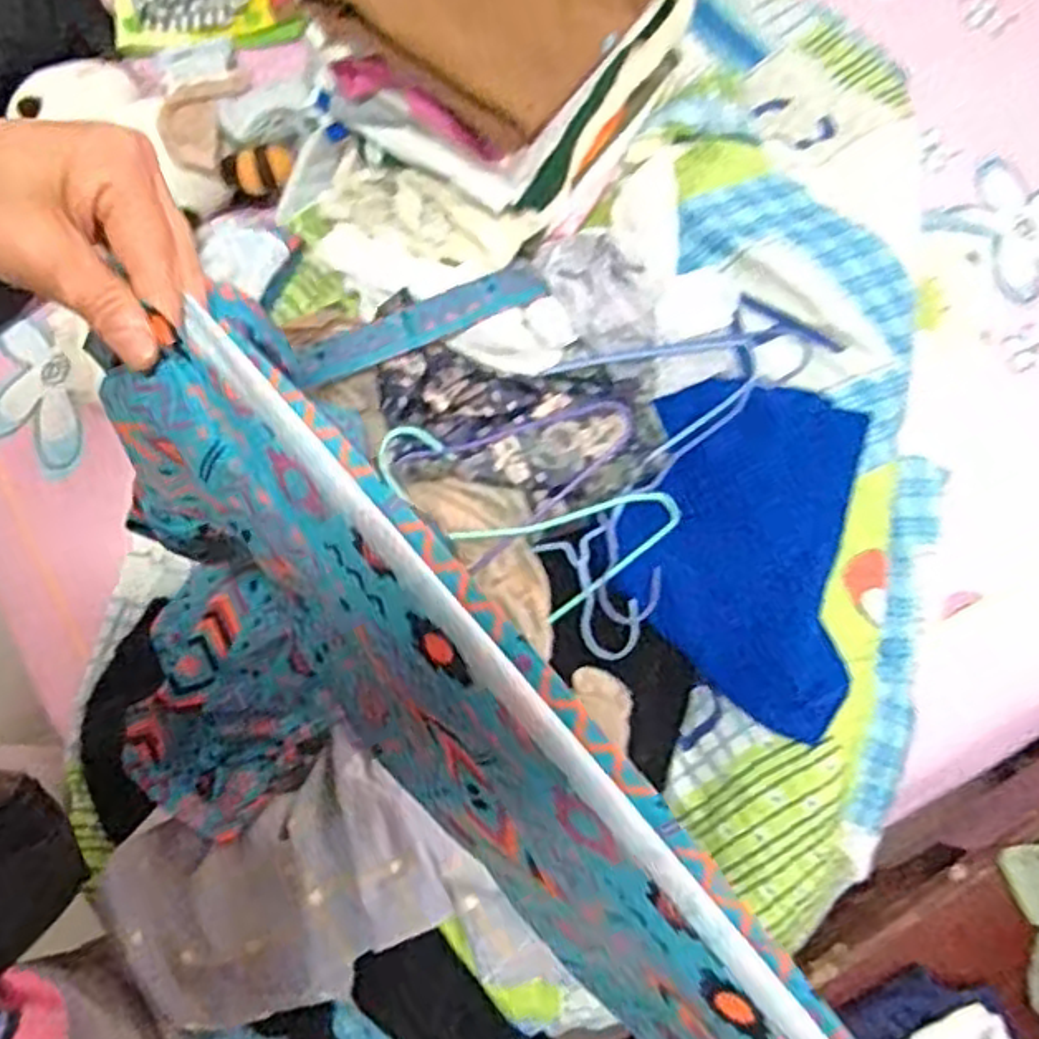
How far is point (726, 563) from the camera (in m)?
0.72
